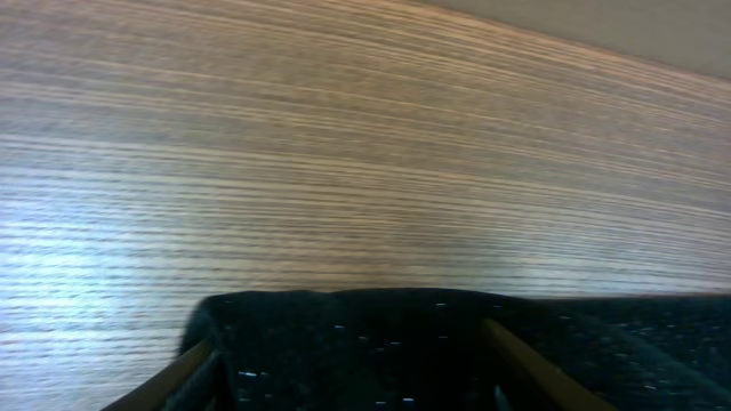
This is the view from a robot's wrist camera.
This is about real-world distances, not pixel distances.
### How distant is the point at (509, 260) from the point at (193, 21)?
About 18.7 cm.

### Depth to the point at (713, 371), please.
About 18.1 cm.

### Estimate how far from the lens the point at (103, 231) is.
About 14.1 cm.

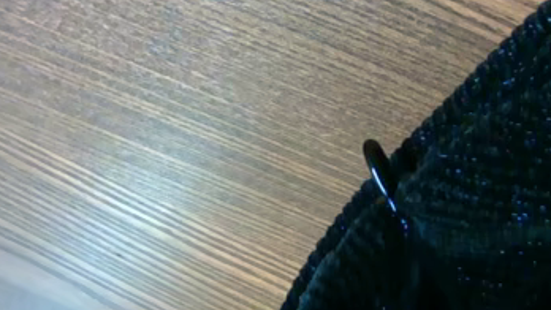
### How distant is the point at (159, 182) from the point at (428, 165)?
About 12.2 cm.

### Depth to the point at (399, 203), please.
About 10.9 cm.

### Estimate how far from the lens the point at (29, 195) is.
About 24.9 cm.

